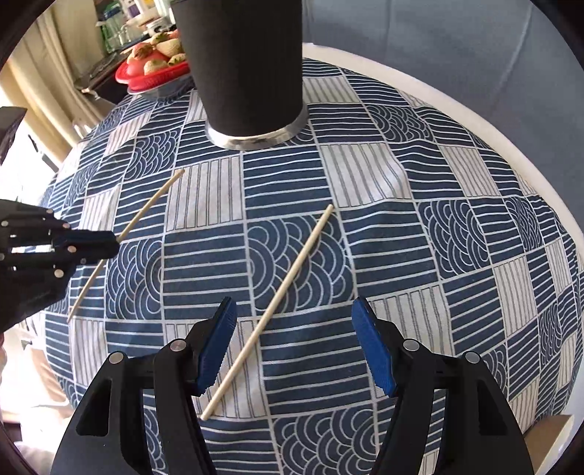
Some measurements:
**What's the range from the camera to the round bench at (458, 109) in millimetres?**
246mm.

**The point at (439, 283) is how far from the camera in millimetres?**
The depth is 151mm.

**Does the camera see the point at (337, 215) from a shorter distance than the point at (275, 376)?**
No

